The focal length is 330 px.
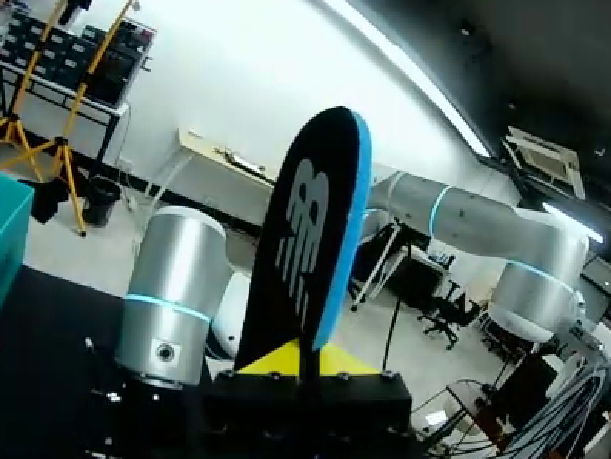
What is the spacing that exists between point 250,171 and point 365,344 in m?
1.826

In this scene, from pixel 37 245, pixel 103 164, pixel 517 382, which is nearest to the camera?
pixel 517 382

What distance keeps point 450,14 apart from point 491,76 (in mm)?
1075

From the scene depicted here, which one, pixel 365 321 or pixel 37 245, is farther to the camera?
pixel 365 321

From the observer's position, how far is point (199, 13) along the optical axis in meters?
2.259

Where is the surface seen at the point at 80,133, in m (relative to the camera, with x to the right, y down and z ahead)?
(-2.050, -0.870, 2.346)

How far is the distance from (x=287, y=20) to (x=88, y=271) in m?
2.649

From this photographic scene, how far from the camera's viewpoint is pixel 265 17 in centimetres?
249.3

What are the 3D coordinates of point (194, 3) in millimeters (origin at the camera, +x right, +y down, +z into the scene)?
(-964, -1955, 2200)

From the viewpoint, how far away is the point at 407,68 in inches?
120.14

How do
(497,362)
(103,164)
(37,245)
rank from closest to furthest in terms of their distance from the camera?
(37,245)
(103,164)
(497,362)

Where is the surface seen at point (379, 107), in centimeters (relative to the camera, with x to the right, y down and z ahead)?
(82.4, -136.3, 337.6)

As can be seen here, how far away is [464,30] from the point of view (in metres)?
2.772

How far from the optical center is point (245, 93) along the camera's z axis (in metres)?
2.778

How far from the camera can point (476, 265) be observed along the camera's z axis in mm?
4809

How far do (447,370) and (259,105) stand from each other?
3412mm

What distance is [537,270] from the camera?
1.166ft

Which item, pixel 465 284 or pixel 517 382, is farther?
pixel 465 284

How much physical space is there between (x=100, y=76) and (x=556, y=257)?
8.809ft

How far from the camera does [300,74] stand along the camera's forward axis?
2.883 m

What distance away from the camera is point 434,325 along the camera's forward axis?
12.968 ft

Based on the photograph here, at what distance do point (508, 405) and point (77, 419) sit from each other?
4.434ft

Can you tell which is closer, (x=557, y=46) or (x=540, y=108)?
(x=557, y=46)
